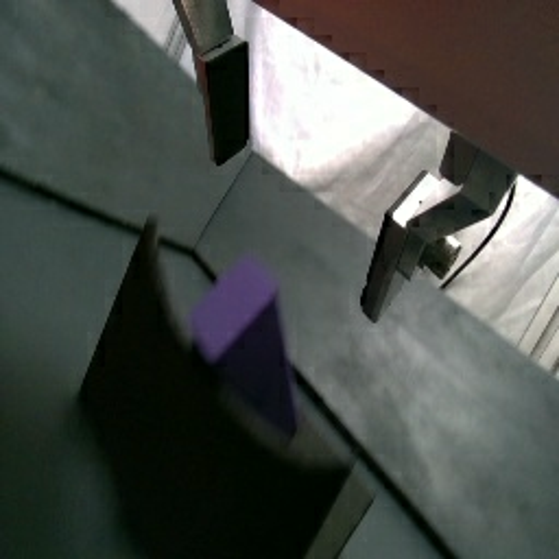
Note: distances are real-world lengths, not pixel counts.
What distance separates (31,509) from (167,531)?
4.6 centimetres

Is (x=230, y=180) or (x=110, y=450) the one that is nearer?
(x=110, y=450)

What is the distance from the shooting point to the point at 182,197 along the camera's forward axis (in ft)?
1.50

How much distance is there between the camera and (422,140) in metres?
0.54

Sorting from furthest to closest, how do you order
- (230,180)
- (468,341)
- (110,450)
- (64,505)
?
(230,180) > (468,341) > (110,450) > (64,505)

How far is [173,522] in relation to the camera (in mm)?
127

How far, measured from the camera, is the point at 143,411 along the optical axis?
0.14m

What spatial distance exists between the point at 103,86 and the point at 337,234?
0.32 m

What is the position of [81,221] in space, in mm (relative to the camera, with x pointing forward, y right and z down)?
(330, -186, -44)

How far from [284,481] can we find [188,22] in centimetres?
13.0

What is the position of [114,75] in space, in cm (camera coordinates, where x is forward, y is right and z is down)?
(38.9, -18.2, -17.8)

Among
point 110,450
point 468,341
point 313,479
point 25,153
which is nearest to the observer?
point 313,479

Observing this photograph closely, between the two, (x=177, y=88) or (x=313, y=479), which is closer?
(x=313, y=479)

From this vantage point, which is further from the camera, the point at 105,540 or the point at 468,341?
the point at 468,341

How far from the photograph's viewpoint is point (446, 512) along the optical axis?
11.06 inches

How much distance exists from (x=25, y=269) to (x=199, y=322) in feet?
0.52

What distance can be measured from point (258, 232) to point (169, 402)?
0.36 m

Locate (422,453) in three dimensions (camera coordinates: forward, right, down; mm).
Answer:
(308, 136, 117)

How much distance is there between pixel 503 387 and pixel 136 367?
1.170ft

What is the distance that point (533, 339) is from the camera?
418 millimetres

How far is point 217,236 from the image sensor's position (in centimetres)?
47.9

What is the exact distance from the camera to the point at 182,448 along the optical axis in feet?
0.42

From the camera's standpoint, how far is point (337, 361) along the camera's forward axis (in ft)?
1.19
